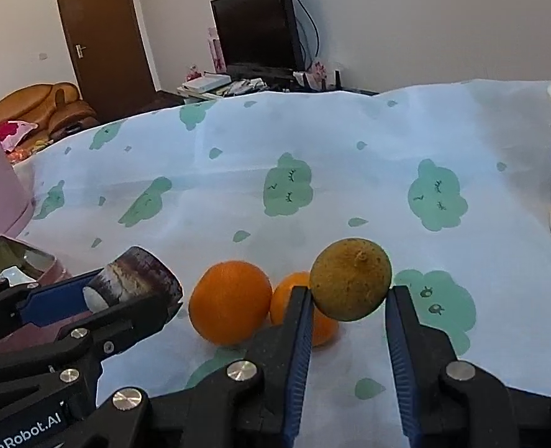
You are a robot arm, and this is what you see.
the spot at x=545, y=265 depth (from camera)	0.186 meters
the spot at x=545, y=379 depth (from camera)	0.132 meters
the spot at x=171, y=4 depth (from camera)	2.897 meters
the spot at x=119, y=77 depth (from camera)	3.932 meters
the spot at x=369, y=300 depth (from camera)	0.112 meters
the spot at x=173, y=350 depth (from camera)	0.210 meters
